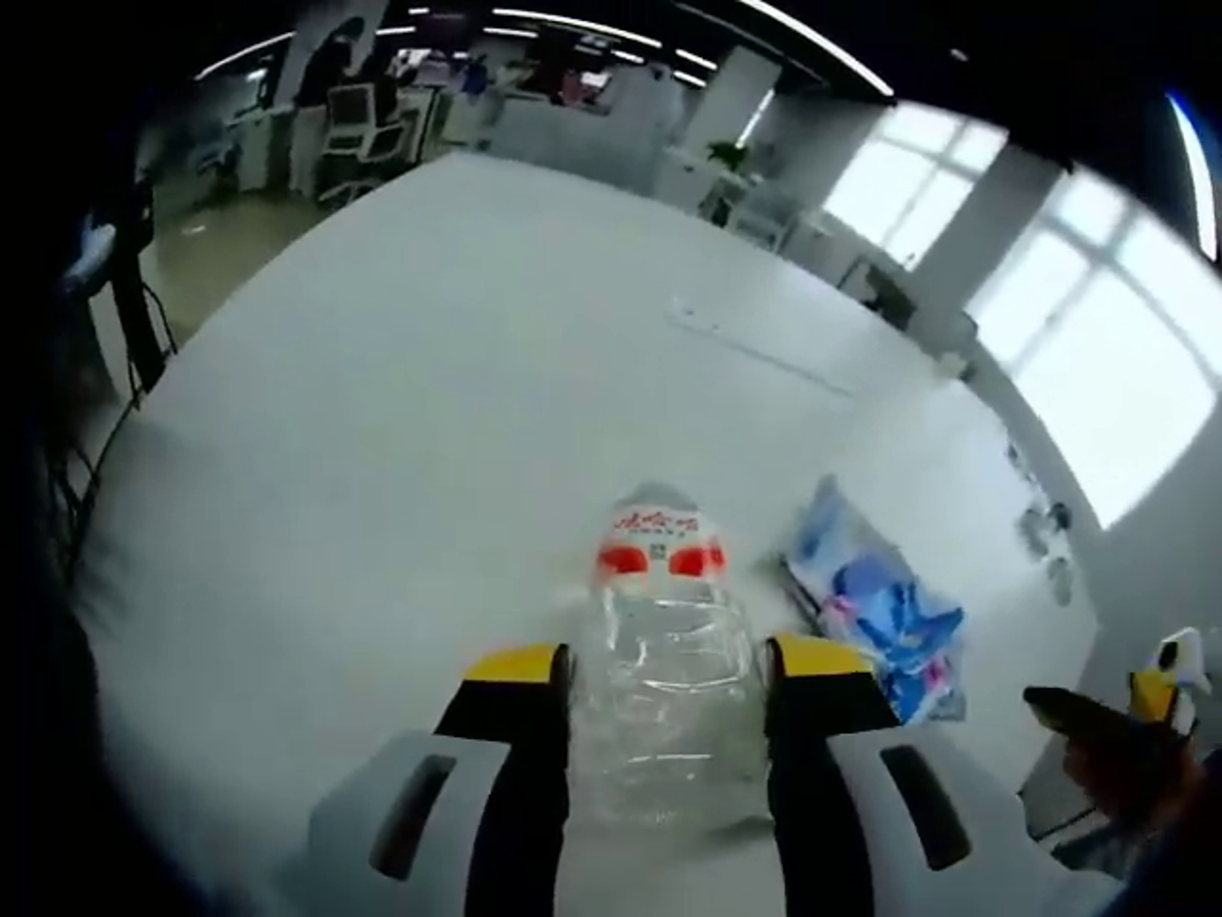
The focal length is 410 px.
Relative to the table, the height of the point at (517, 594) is 0.0 inches.
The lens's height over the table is 7.3 inches.
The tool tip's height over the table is 2.7 inches.
